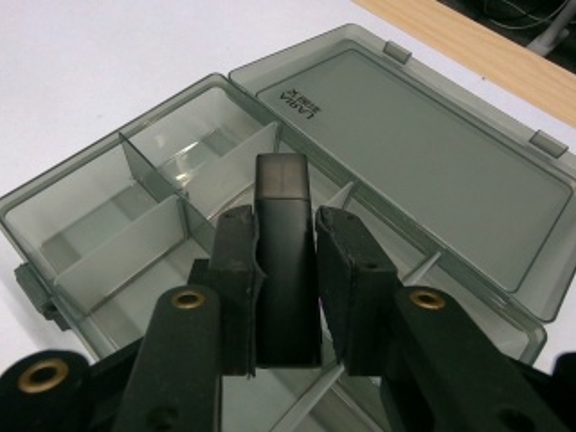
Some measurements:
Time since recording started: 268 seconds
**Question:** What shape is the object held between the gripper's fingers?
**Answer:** It is a long rectangular block.

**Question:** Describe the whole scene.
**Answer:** A smoky, see-through plastic box with dividers lies open on a white surface. In front of it, a black two-fingered gripper holds a black block-like object. A strip of light wood and a dark area with a cable are visible at the top right.

**Question:** the depth at the organiser box located at <98, 225>?
**Answer:** Approximately 20.0 centimetres.

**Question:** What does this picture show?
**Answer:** A black gripper holds a dark rectangular object above an open, see-through plastic box with compartments.

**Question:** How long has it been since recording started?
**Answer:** 268 seconds

